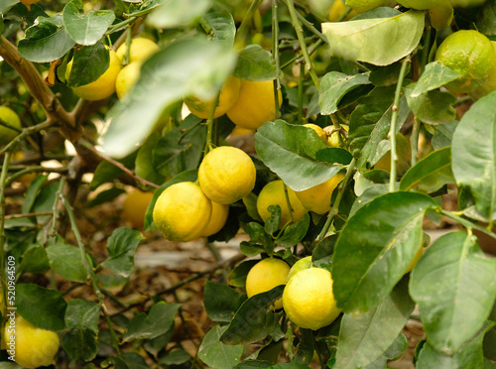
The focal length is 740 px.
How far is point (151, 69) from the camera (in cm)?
47.0
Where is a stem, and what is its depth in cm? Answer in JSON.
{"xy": [394, 125], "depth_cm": 70.6}
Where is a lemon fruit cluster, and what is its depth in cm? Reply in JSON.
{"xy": [204, 195], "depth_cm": 91.5}
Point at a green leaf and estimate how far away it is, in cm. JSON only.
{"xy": [167, 88], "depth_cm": 45.9}
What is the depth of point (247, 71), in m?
0.86
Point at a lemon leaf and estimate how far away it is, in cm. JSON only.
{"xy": [375, 38], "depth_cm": 76.2}
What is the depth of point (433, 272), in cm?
60.7
